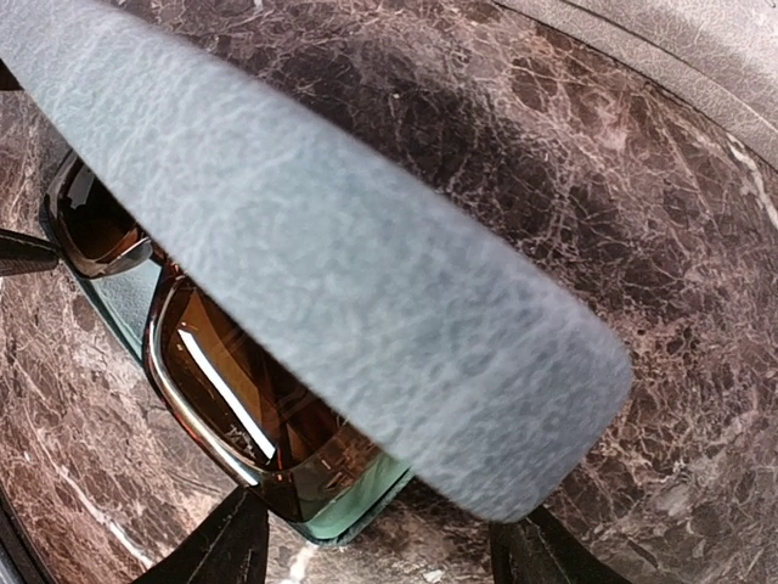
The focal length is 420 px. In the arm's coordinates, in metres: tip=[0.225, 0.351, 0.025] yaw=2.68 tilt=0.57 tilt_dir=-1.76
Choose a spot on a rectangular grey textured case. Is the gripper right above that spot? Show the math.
Rectangular grey textured case: pixel (484, 377)
Going straight down, the gripper lands at: (379, 504)
Error right in the image ~ 0.019 m
Error up in the image ~ 0.040 m
Image right, in the arm's axes = (cos(yaw), sin(yaw)) = (cos(2.68), sin(2.68)) = (-0.895, 0.445)
Image up, in the arm's axes = (-sin(yaw), cos(yaw)) = (-0.445, -0.895)
Move = error right * image right + error up * image up = 0.019 * (-0.895, 0.445) + 0.040 * (-0.445, -0.895) = (-0.035, -0.027) m
New position = tip + move = (0.225, 0.351) + (-0.035, -0.027) = (0.190, 0.324) m
Length of the move = sqrt((-0.035)**2 + (-0.027)**2) = 0.044 m
Lined up (within 0.02 m)? 0.044 >= 0.02, so no
